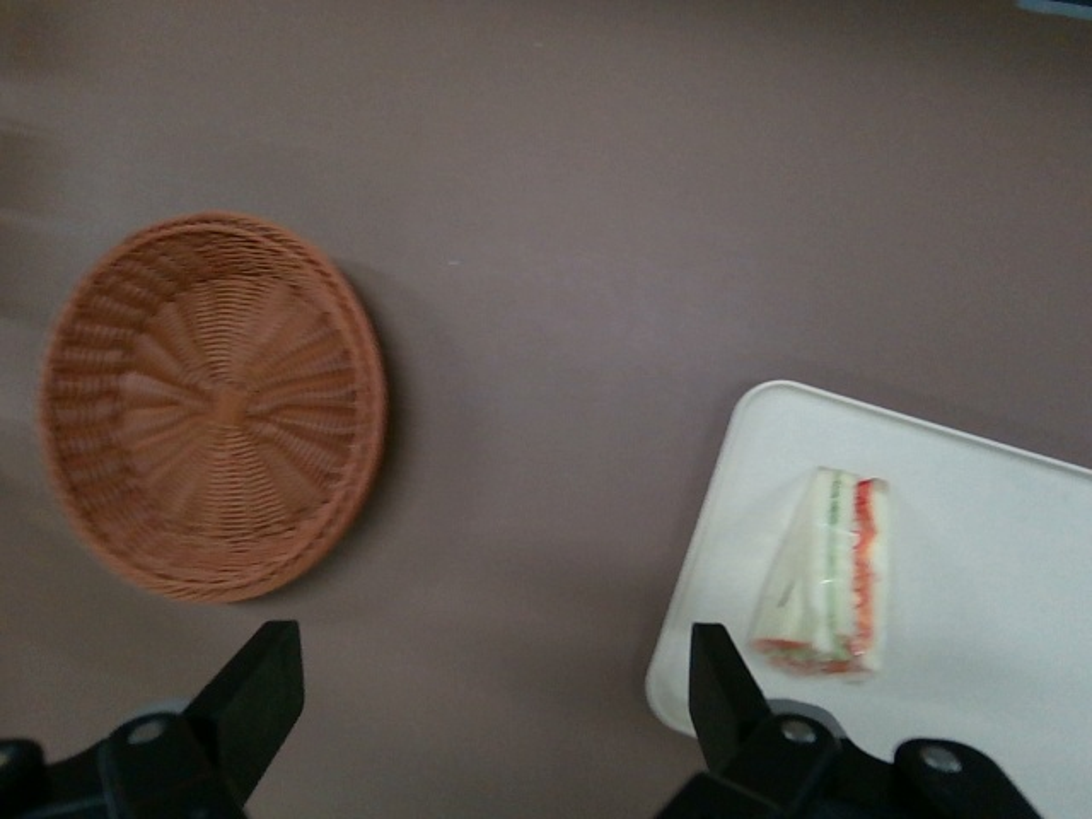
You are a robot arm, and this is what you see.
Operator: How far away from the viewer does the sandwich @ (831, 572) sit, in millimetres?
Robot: It's about 453 mm away.
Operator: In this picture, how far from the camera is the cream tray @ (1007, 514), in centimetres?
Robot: I'd estimate 44.9 cm.
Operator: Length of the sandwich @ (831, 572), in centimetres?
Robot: I'd say 14.5 cm.
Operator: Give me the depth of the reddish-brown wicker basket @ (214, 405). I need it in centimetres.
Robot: Somewhere near 53.8 cm.
